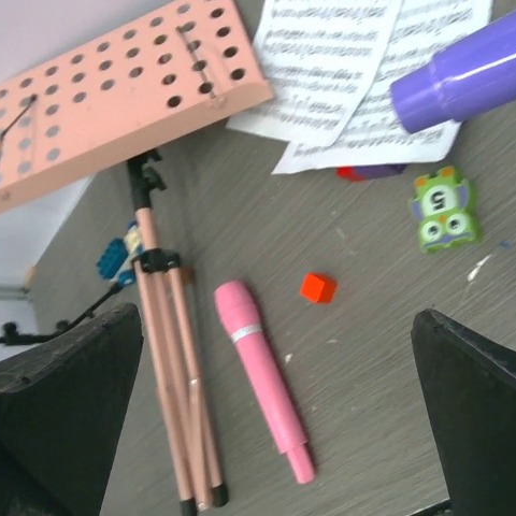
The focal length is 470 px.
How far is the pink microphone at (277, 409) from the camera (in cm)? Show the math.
Physical size ≈ 23.3 cm
Edges: (226, 283), (306, 481)
Size in pixels = √((306 - 226)² + (481 - 283)²) = 214 px
Depth = focal length × physical size / size in pixels = 470 × 23.3 / 214 = 51.2 cm
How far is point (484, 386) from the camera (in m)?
0.099
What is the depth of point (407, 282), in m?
0.441
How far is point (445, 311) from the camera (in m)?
0.415
